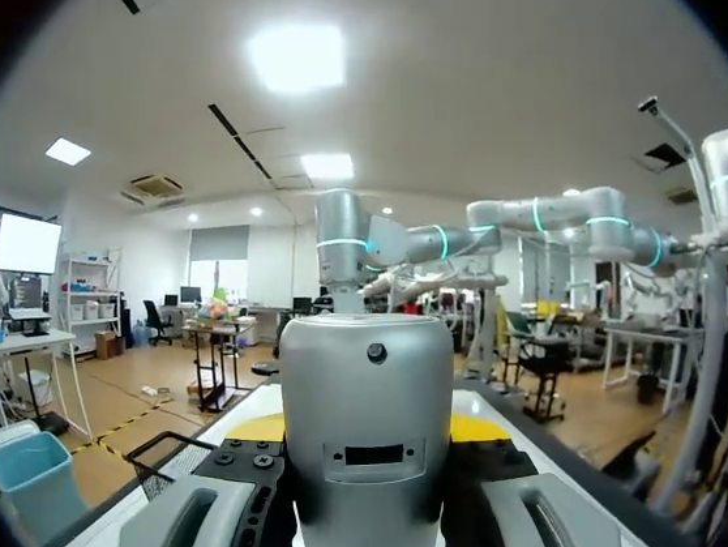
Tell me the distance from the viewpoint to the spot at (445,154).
About 2867 mm
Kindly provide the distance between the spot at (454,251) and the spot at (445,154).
About 2588 mm
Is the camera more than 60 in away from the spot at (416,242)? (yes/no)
No
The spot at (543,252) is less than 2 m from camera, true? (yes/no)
No
